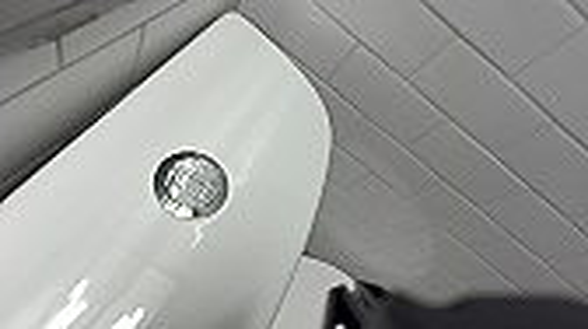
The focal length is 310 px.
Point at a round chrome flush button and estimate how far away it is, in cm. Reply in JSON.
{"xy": [190, 183], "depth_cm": 24.7}
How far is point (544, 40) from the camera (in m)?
0.320
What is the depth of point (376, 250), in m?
0.664
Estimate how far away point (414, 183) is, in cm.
50.7
